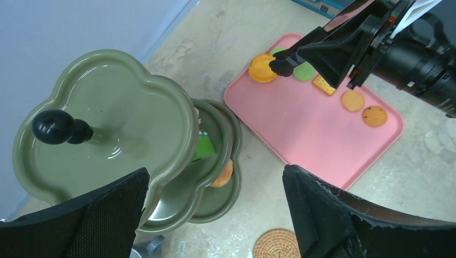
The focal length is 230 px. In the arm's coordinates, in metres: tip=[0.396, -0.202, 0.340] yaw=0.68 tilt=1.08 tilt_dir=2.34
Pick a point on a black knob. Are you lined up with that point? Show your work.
Black knob: pixel (57, 129)
Where the gripper would land, going straight down: (251, 183)
Gap right in the image ≈ -0.131 m
Gap up in the image ≈ 0.032 m
Image right, in the arm's axes = (cos(yaw), sin(yaw)) = (cos(0.68), sin(0.68)) = (0.778, 0.629)
Image up, in the arm's axes = (-sin(yaw), cos(yaw)) = (-0.629, 0.778)
Move = gap right × image right + gap up × image up = -0.131 × (0.778, 0.629) + 0.032 × (-0.629, 0.778) = (-0.122, -0.058) m
Target = tip + move = (0.396, -0.202) + (-0.122, -0.058) = (0.274, -0.260) m
Length of the move = √((-0.122)² + (-0.058)²) = 0.135 m
Lined up (within 0.02 m)? 0.135 ≥ 0.02, so no
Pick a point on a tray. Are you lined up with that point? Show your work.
Tray: pixel (317, 134)
Where the gripper would land, going straight down: (251, 183)
Gap right in the image ≈ 0.132 m
Gap up in the image ≈ 0.094 m
Image right, in the arm's axes = (cos(yaw), sin(yaw)) = (cos(0.68), sin(0.68)) = (0.778, 0.629)
Image up, in the arm's axes = (-sin(yaw), cos(yaw)) = (-0.629, 0.778)
Move = gap right × image right + gap up × image up = 0.132 × (0.778, 0.629) + 0.094 × (-0.629, 0.778) = (0.044, 0.156) m
Target = tip + move = (0.396, -0.202) + (0.044, 0.156) = (0.440, -0.046) m
Length of the move = √(0.044² + 0.156²) = 0.162 m
Lined up (within 0.02 m)? 0.162 ≥ 0.02, so no
